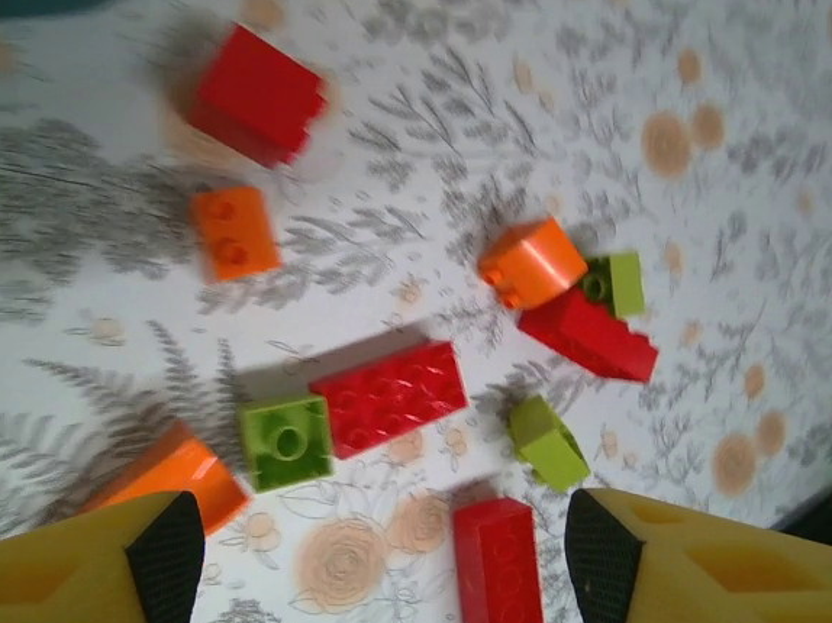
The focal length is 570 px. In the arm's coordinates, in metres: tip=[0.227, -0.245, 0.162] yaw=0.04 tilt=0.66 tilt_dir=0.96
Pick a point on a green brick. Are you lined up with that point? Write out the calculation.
Green brick: pixel (286, 441)
Going straight down, the gripper lands at: (235, 422)
Gap right in the image ≈ 0.020 m
Gap up in the image ≈ -0.009 m
Image right, in the arm's axes = (cos(yaw), sin(yaw)) = (cos(0.04), sin(0.04)) = (0.999, 0.040)
Image up, in the arm's axes = (-sin(yaw), cos(yaw)) = (-0.040, 0.999)
Move = gap right * image right + gap up * image up = 0.020 * (0.999, 0.040) + (-0.009) * (-0.040, 0.999) = (0.020, -0.008) m
Goal = tip + move = (0.227, -0.245) + (0.020, -0.008) = (0.247, -0.253) m
Length of the move = sqrt(0.020^2 + (-0.008)^2) = 0.022 m
Lined up (within 0.02 m)? 0.022 >= 0.02, so no
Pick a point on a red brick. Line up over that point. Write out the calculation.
Red brick: pixel (499, 571)
Going straight down, the gripper lands at: (235, 422)
Gap right in the image ≈ 0.116 m
Gap up in the image ≈ -0.075 m
Image right, in the arm's axes = (cos(yaw), sin(yaw)) = (cos(0.04), sin(0.04)) = (0.999, 0.040)
Image up, in the arm's axes = (-sin(yaw), cos(yaw)) = (-0.040, 0.999)
Move = gap right * image right + gap up * image up = 0.116 * (0.999, 0.040) + (-0.075) * (-0.040, 0.999) = (0.119, -0.070) m
Goal = tip + move = (0.227, -0.245) + (0.119, -0.070) = (0.346, -0.315) m
Length of the move = sqrt(0.119^2 + (-0.070)^2) = 0.138 m
Already lined up (within 0.02 m)? 0.138 >= 0.02, so no
